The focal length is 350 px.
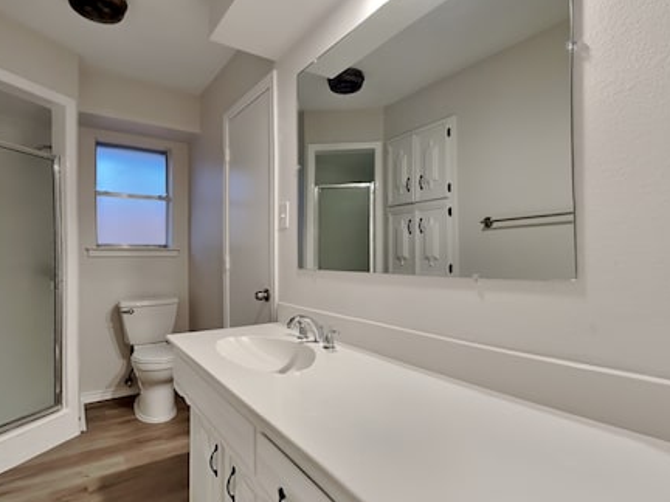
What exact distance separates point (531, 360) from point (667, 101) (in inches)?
20.5

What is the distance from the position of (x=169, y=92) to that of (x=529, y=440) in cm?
301

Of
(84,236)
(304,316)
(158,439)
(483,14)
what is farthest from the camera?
(84,236)

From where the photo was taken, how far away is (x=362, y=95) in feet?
4.29

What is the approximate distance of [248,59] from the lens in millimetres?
2036

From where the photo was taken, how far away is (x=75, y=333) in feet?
6.78

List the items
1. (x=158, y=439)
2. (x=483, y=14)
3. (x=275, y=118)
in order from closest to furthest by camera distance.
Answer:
(x=483, y=14), (x=275, y=118), (x=158, y=439)

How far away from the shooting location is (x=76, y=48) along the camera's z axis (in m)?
2.06

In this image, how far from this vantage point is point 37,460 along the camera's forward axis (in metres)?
1.75

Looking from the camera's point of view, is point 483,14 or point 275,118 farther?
point 275,118

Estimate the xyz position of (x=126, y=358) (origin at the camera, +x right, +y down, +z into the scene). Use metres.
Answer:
(-1.68, 0.86, 2.64)

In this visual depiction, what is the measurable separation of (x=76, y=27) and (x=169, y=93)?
30.8 inches

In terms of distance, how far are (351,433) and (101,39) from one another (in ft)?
8.29

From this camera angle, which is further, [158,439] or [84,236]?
[84,236]

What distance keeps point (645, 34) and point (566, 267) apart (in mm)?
426

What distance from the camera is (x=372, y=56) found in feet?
4.10

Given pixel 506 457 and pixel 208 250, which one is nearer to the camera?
pixel 506 457

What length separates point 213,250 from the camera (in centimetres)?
251

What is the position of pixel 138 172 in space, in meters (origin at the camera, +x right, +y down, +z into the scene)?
(-1.66, -0.66, 2.82)

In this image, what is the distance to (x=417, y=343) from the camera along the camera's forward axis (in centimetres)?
101

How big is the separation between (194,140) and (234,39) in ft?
4.90

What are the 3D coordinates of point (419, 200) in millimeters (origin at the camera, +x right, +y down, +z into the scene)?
(245, -151, 1097)

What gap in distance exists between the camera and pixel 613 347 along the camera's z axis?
694 mm
